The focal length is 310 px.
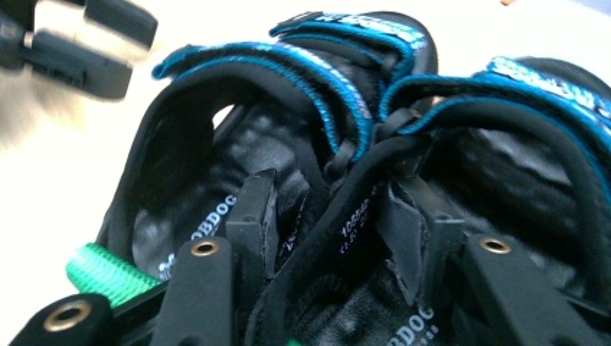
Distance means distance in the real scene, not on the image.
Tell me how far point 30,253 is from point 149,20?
152mm

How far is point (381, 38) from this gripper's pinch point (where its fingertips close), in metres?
0.059

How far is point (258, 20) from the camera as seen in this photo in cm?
22.9

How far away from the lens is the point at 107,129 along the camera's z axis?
191 millimetres

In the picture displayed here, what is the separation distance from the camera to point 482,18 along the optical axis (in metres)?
0.206

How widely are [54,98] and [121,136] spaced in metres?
0.070

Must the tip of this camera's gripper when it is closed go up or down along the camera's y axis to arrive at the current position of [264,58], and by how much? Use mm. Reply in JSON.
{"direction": "up", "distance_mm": 40}

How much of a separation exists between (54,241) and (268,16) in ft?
0.639

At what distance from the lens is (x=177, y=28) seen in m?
0.236

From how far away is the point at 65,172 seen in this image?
177mm

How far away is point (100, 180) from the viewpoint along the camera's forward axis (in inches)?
6.76

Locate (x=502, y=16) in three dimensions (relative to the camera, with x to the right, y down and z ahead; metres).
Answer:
(0.121, -0.096, 0.191)

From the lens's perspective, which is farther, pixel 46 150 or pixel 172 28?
pixel 172 28

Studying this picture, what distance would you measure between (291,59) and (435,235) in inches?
2.37

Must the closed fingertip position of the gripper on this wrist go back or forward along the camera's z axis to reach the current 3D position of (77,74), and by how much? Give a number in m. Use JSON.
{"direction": "forward", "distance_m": 0.039}

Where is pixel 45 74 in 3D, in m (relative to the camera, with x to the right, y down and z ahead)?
(-0.128, -0.049, 0.154)

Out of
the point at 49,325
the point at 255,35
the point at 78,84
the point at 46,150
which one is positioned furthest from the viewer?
the point at 255,35

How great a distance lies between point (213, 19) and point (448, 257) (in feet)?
0.780

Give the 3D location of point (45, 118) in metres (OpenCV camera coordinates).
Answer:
(-0.168, -0.035, 0.201)

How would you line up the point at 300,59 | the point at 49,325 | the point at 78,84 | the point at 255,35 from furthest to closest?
the point at 255,35 > the point at 78,84 > the point at 300,59 > the point at 49,325

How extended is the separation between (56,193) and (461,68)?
242 millimetres

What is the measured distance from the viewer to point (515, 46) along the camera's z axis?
0.177m

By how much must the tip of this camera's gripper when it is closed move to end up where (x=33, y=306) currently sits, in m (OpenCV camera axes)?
(-0.131, 0.054, 0.028)

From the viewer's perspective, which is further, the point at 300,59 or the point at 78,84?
the point at 78,84

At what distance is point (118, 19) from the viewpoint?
0.202 meters

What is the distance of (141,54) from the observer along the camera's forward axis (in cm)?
22.4
